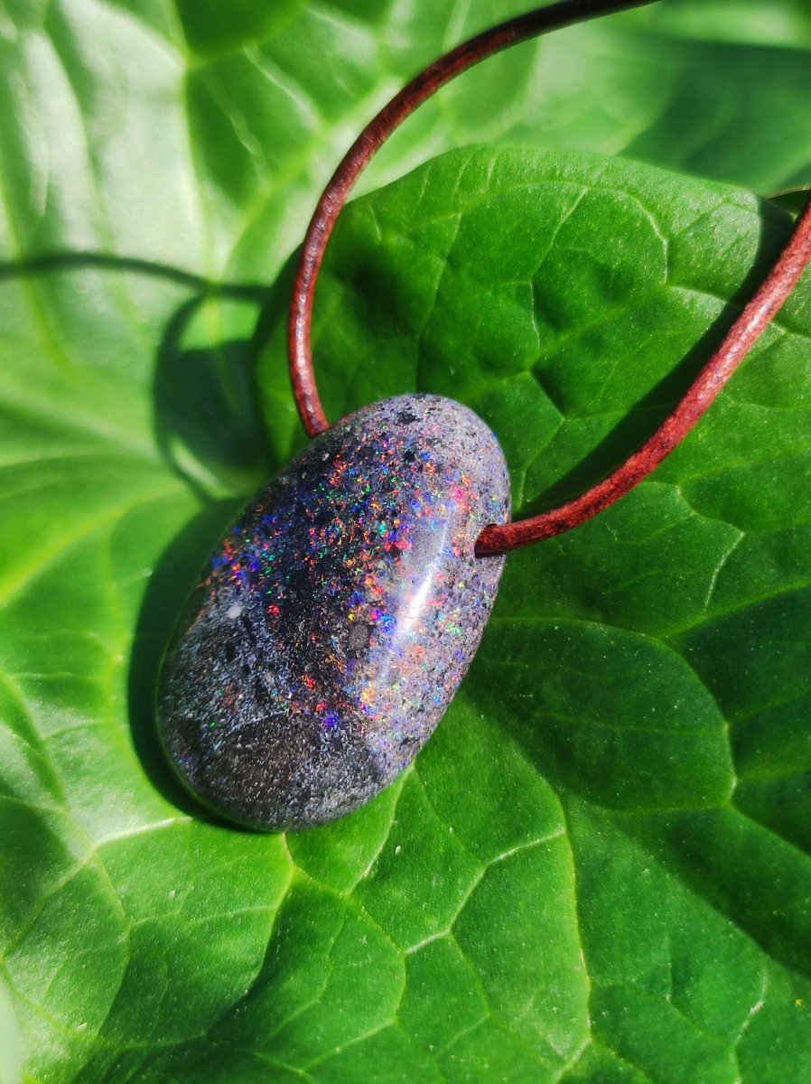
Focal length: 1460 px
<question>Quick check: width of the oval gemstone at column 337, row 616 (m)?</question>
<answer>0.018 m</answer>
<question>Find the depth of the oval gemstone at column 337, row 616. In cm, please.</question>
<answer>9.5 cm</answer>
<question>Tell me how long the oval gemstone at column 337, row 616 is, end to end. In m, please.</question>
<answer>0.031 m</answer>
